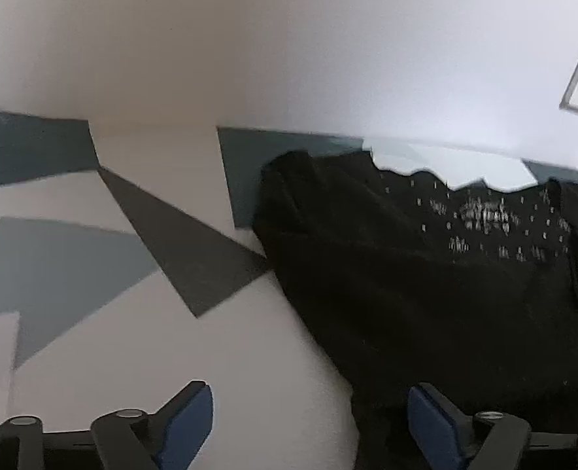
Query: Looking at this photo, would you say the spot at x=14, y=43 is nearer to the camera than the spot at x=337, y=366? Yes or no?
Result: No
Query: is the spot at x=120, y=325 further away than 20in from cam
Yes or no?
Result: No
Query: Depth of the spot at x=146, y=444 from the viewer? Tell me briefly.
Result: Approximately 3.7in.
